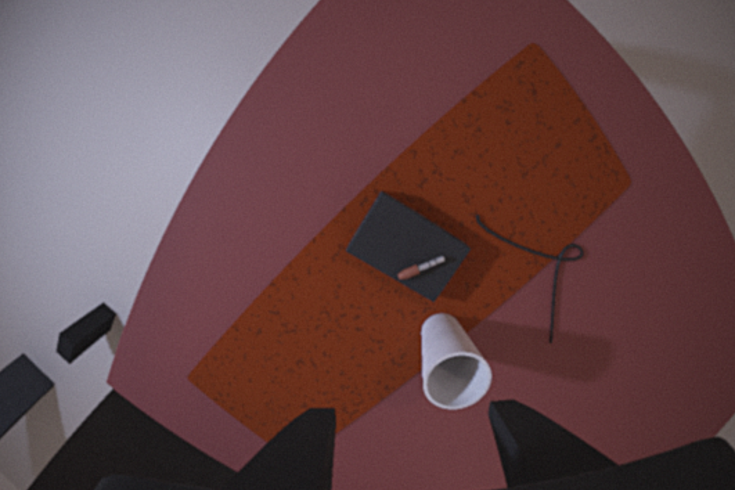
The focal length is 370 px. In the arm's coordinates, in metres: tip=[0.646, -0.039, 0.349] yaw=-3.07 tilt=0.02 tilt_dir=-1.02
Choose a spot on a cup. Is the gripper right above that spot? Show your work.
Cup: pixel (456, 371)
Where the gripper would land: (387, 224)
Gap right in the picture ≈ 0.075 m
Gap up in the picture ≈ -0.161 m
Picture right, in the arm's axes = (cos(yaw), sin(yaw)) = (cos(-3.07), sin(-3.07)) = (-0.997, -0.072)
Picture up, in the arm's axes = (-sin(yaw), cos(yaw)) = (0.072, -0.997)
Move = gap right × picture right + gap up × picture up = 0.075 × (-0.997, -0.072) + (-0.161) × (0.072, -0.997) = (-0.086, 0.155) m
Goal = tip + move = (0.646, -0.039) + (-0.086, 0.155) = (0.560, 0.116) m
Distance to move = √((-0.086)² + 0.155²) = 0.177 m
Lined up (within 0.02 m)? 0.177 ≥ 0.02, so no
